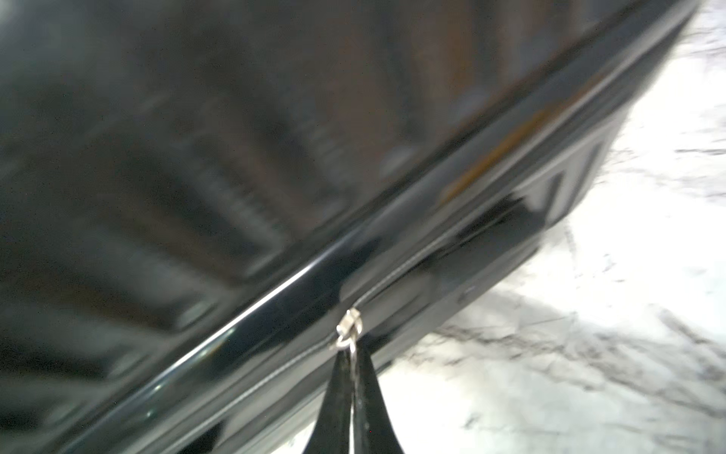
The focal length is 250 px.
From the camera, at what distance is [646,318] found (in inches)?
5.21

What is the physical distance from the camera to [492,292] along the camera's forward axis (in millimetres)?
168

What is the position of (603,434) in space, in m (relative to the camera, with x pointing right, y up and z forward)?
(0.116, -0.093, 0.118)

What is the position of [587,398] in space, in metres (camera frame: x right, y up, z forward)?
(0.116, -0.083, 0.126)

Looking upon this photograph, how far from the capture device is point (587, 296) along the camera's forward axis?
5.77 inches

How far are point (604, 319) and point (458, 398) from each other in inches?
3.50

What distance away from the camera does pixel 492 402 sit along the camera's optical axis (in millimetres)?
140

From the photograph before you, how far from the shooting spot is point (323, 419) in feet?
0.210

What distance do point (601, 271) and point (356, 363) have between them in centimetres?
16.1

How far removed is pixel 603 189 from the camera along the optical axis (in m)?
0.173

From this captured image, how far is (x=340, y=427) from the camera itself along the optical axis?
0.062 m

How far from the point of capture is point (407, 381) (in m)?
0.161

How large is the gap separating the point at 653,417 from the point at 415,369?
0.107m

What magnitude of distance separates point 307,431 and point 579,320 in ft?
0.584

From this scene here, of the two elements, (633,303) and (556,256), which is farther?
(556,256)

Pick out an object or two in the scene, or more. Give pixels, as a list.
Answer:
- zipper track (372,292)

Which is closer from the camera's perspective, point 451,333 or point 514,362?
point 514,362

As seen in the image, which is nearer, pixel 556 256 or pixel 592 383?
pixel 592 383
